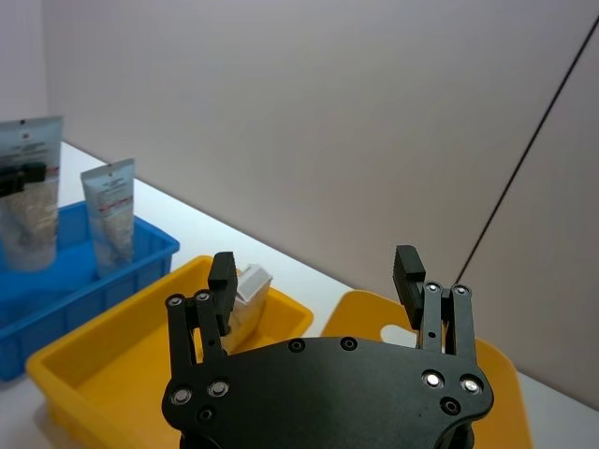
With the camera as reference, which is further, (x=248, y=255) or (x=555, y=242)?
(x=248, y=255)

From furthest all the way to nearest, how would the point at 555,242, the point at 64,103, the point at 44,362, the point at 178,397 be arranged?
the point at 64,103 > the point at 555,242 > the point at 44,362 > the point at 178,397

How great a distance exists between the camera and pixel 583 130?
41.2 cm

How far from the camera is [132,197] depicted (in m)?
0.483

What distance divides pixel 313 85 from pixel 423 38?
0.168 metres

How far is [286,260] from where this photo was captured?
26.80 inches

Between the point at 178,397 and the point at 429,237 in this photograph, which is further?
the point at 429,237

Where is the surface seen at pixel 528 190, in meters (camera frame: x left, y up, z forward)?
(-0.290, 0.042, 0.465)

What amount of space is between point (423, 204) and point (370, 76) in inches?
7.80

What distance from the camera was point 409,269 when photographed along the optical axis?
0.548ft

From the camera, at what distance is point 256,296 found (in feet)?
1.374

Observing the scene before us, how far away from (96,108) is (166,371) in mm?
638

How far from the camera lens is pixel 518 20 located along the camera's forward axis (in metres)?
0.406

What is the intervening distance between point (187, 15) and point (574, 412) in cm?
85.2

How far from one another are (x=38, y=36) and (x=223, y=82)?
49.9 cm

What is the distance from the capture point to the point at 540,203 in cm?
46.4

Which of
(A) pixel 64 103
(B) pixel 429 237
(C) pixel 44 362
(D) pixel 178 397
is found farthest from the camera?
(A) pixel 64 103

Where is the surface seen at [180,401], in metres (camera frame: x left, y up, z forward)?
(0.035, -0.053, 0.107)

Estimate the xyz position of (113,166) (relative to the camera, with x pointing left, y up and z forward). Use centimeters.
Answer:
(22.9, 7.0, 44.8)

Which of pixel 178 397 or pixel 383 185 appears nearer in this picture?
pixel 178 397

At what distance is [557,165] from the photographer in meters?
0.438

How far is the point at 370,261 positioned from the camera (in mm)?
621

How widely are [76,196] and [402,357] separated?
755 millimetres
